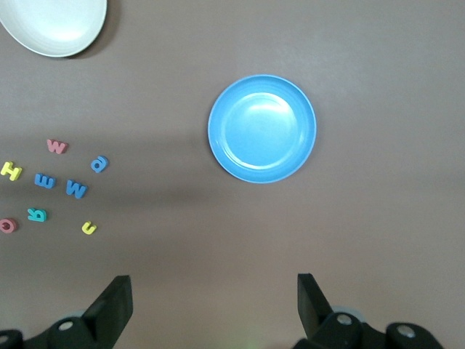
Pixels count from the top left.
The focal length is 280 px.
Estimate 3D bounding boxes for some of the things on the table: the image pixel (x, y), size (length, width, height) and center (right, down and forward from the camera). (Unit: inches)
- blue plate: [261, 129], [7.6, 7.6, 0.8], [2.2, -3.3, 20.8] in

